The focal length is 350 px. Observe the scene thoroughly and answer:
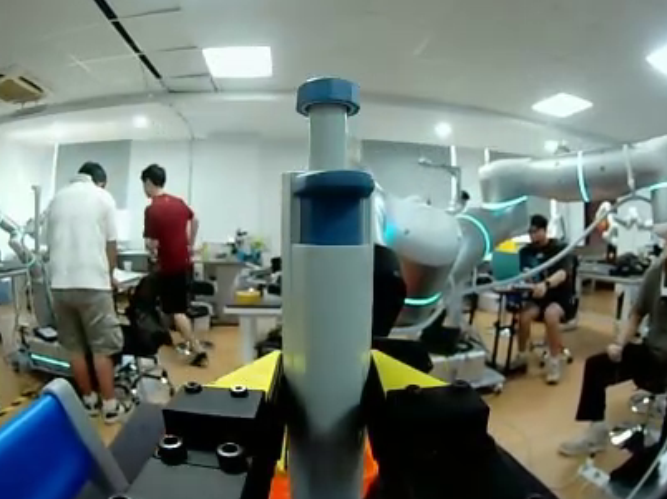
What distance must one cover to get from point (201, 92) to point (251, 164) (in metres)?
1.72

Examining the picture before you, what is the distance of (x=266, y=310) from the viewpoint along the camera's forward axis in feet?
5.53

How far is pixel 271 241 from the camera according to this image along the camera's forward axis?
5.11m

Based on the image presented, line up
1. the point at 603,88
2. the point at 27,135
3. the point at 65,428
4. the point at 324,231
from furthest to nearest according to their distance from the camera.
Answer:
1. the point at 27,135
2. the point at 603,88
3. the point at 65,428
4. the point at 324,231

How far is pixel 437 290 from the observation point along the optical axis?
1.429ft

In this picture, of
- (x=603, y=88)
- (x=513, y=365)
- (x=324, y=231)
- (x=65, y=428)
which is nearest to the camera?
(x=324, y=231)

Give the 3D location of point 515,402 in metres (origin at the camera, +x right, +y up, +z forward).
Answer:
(1.221, -1.049, 1.996)

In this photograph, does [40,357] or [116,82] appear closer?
[40,357]

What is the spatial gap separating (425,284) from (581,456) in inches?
70.52

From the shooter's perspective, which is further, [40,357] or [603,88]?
[603,88]

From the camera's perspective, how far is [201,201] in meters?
4.99

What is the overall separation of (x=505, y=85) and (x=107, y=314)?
4039 millimetres

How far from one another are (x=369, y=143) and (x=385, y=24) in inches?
125.84

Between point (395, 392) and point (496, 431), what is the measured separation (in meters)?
2.12

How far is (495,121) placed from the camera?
4.13 metres

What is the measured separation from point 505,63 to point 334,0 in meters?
1.76

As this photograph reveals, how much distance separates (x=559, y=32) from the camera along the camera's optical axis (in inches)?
75.46

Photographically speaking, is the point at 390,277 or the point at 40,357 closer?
the point at 390,277

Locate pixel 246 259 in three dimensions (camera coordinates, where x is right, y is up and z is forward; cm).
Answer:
(-100.4, -12.3, 399.8)

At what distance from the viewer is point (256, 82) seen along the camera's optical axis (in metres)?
3.34

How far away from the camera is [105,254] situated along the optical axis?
5.337ft

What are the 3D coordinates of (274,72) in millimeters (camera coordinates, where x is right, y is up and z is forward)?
(-576, 1744, 3126)

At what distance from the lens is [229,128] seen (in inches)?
183.99
